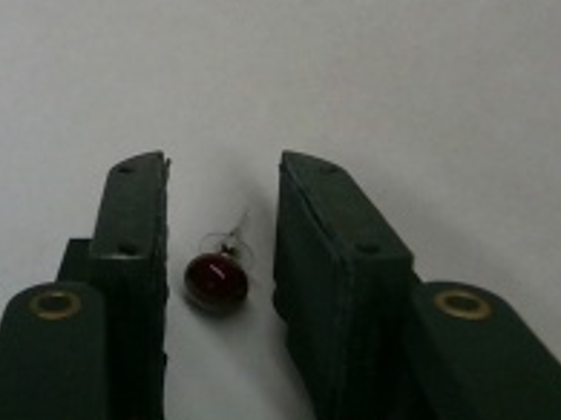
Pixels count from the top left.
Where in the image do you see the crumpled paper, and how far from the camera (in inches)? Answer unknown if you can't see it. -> unknown
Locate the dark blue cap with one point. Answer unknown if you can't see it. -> unknown
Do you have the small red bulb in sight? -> Yes
